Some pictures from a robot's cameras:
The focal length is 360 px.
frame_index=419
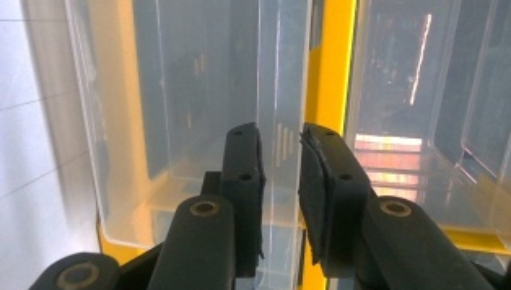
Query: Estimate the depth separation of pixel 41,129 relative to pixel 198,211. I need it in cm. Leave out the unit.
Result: 7.1
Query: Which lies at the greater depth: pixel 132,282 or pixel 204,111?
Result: pixel 204,111
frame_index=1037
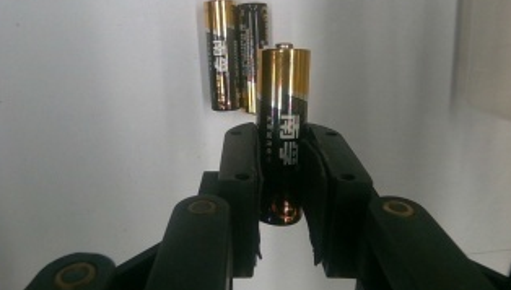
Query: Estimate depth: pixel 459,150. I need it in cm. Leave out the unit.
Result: 19.4
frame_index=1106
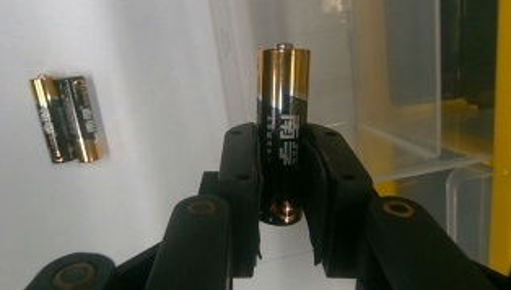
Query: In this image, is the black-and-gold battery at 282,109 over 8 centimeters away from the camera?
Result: yes
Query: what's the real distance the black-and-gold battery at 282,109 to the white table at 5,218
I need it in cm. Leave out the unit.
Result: 20.5
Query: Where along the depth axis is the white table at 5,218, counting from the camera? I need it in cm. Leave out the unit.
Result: 21.5
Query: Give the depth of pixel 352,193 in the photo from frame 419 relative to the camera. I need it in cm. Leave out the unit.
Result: 7.5
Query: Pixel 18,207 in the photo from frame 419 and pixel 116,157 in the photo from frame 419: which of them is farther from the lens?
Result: pixel 116,157 in the photo from frame 419
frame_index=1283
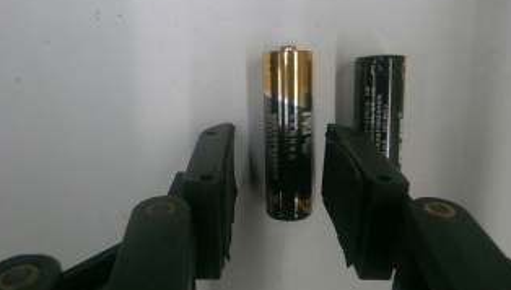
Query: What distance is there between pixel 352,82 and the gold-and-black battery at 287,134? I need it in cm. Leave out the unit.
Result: 3.7
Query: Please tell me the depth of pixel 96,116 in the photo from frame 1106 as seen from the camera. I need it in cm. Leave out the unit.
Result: 21.1
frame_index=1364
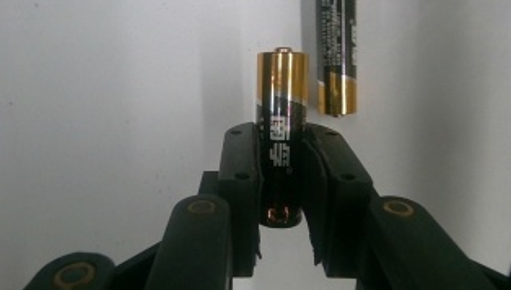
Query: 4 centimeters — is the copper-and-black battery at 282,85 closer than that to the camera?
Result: no
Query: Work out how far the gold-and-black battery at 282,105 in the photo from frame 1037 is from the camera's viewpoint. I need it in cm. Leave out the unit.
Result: 8.6
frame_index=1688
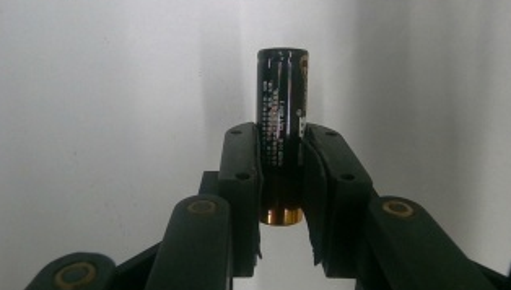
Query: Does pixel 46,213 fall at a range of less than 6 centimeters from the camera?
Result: no
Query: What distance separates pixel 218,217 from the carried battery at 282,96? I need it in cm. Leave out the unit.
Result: 4.2
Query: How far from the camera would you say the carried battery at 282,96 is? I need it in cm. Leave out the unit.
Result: 9.8
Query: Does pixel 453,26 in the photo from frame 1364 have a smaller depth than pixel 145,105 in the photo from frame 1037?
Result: yes
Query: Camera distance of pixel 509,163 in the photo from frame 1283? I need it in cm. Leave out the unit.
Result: 12.4
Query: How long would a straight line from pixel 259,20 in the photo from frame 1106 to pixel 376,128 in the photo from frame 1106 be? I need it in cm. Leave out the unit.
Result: 9.8
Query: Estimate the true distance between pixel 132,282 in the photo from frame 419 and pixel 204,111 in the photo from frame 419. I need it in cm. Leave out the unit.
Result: 13.3
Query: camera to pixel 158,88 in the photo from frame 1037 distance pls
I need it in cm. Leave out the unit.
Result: 17.2
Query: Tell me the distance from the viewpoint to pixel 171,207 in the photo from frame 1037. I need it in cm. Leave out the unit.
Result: 18.8
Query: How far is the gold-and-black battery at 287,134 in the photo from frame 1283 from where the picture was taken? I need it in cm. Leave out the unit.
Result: 8.9
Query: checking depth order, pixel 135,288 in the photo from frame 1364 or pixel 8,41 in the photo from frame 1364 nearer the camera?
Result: pixel 135,288 in the photo from frame 1364
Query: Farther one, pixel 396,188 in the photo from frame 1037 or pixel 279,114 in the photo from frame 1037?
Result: pixel 396,188 in the photo from frame 1037
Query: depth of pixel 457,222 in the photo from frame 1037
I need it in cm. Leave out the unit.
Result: 20.5
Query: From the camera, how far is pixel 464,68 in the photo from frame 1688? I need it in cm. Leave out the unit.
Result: 14.2
